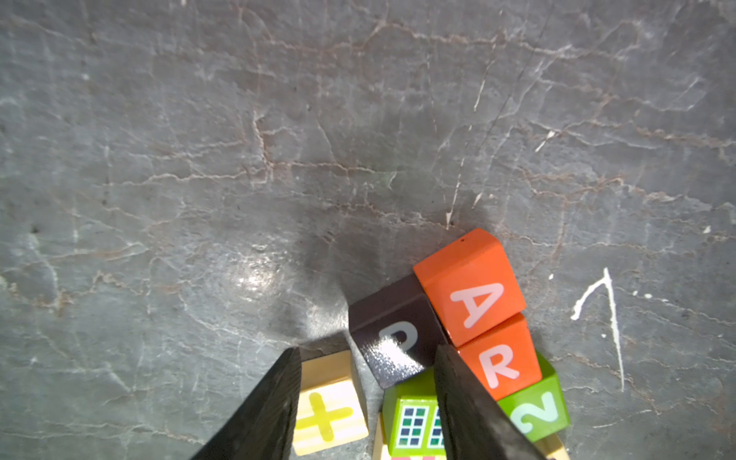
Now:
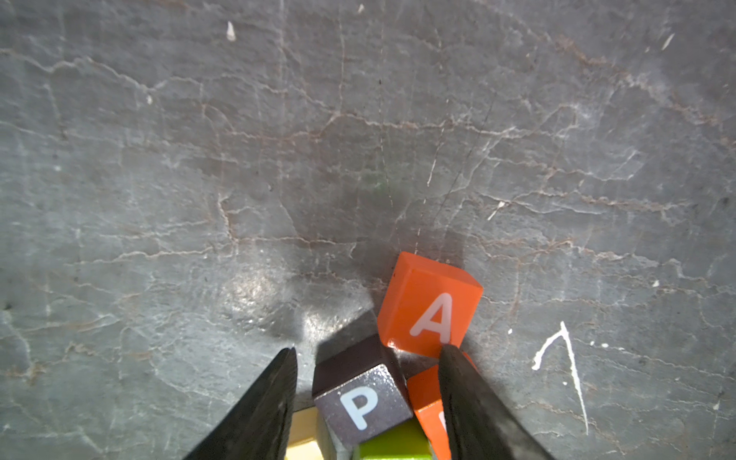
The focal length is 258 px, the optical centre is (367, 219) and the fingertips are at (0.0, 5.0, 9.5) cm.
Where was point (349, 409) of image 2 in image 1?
[388, 346]
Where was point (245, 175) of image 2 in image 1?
[283, 91]
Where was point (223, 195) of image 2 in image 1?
[259, 113]
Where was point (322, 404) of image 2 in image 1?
[360, 339]
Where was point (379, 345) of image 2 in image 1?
[417, 285]
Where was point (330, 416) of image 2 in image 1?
[367, 352]
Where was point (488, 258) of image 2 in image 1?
[533, 194]
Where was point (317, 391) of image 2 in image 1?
[355, 326]
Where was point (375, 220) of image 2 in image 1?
[417, 148]
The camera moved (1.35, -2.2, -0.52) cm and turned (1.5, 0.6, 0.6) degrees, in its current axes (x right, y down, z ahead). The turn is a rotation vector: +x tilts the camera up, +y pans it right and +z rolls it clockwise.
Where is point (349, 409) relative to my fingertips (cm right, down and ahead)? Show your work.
Match in image 1: (388, 346)
Lens distortion: small
Without the rotation = (388, 346) rotated by (-1.5, -0.6, -0.6) degrees = (387, 354)
Parallax in y = 354 - 409 = -55 px
Pixels from centre = 354 - 219 = 135 px
Depth = (focal length * move down - pixels from centre * move ahead) / parallax = (258 * (-2.2) - 135 * (-0.52)) / (-55) = (-567.6 - (-70.2)) / (-55) = -497.4 / (-55) = 9.0 cm
Right of the camera ~ -0.6 cm
Down from the camera ~ 6.3 cm
From the fingertips = (right, down, depth) - fingertips = (-0.6, 6.3, 9.0) - (0.0, 5.0, 9.5) = (-0.6, 1.3, -0.5) cm
Would the fingertips close on that exact spot? yes
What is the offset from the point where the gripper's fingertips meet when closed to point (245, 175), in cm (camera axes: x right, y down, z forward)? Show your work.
Match in image 1: (283, 91)
Lens distortion: small
Without the rotation = (283, 91) rotated by (-1.5, -0.6, -0.6) degrees = (280, 100)
Parallax in y = 100 - 175 = -75 px
Pixels from centre = 100 - 219 = -119 px
Depth = (focal length * move down - pixels from centre * move ahead) / parallax = (258 * (-2.2) - (-119) * (-0.52)) / (-75) = (-567.6 - 61.88) / (-75) = -629.48 / (-75) = 8.4 cm
Right of the camera = (x - centre x) * depth / focal length = (245 - 367) * 8.4 / 258 = -4.0 cm
Down from the camera = (y - centre y) * depth / focal length = (175 - 219) * 8.4 / 258 = -1.4 cm
From the fingertips = (right, down, depth) - fingertips = (-4.0, -1.4, 8.4) - (0.0, 5.0, 9.5) = (-4.0, -6.4, -1.1) cm
Would the fingertips close on that exact spot? no
